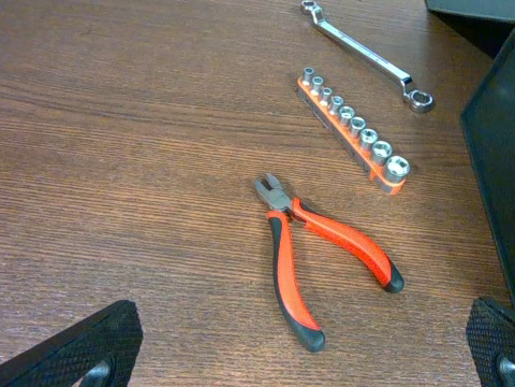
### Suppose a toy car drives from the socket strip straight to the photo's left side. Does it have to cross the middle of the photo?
yes

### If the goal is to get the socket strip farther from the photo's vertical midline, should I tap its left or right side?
left

